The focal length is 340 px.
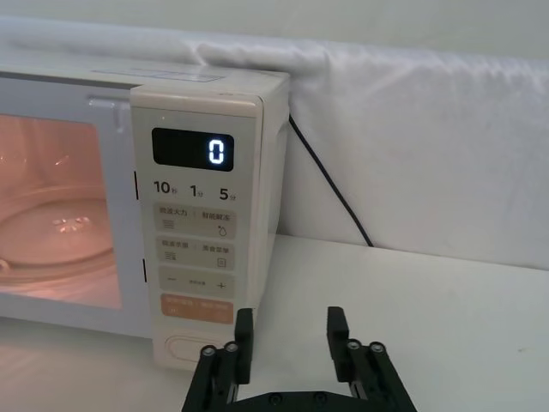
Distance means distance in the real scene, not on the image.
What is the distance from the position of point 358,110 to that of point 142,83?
1.084 feet

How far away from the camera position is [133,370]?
1.052ft

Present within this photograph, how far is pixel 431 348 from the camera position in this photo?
378mm

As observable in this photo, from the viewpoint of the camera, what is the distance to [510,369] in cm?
36.1

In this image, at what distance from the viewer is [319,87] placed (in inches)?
18.43

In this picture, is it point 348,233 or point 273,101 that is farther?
point 348,233

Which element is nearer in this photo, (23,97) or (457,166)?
(23,97)

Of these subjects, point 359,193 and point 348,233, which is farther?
point 348,233

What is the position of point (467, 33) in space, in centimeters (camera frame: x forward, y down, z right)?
(51.5, -26.9, 29.8)

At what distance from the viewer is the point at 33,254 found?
14.89 inches

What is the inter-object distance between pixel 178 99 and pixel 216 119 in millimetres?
26

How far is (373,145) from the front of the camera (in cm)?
49.2

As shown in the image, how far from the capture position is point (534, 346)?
15.53 inches

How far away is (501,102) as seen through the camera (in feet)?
1.434

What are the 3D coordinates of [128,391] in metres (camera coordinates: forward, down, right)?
(0.301, 0.165, -0.131)

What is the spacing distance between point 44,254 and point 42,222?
0.259ft

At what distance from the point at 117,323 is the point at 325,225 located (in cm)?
36.1

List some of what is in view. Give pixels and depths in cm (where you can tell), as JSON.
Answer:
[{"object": "thin black cable", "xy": [331, 184]}, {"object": "white cloth", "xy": [429, 146], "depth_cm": 47.9}]
